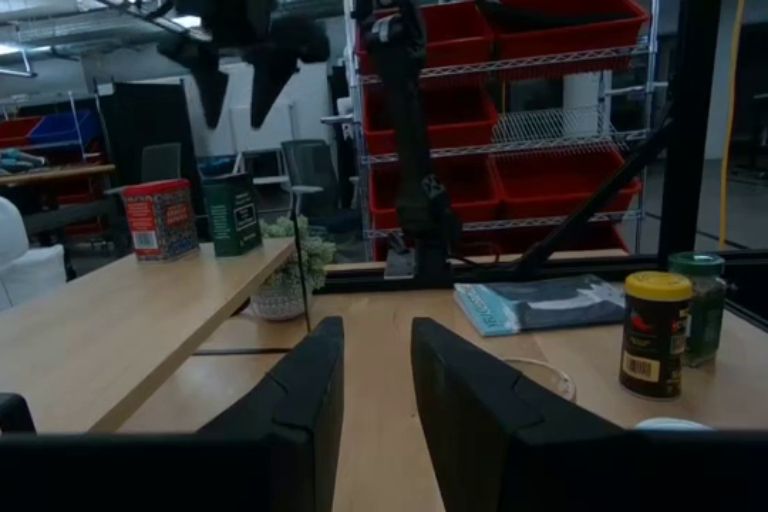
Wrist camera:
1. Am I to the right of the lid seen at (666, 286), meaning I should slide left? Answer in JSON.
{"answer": false}
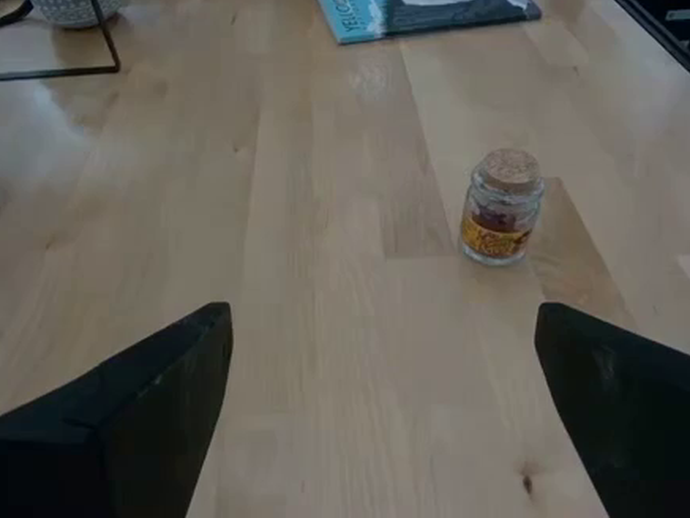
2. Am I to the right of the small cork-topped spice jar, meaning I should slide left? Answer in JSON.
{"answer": false}
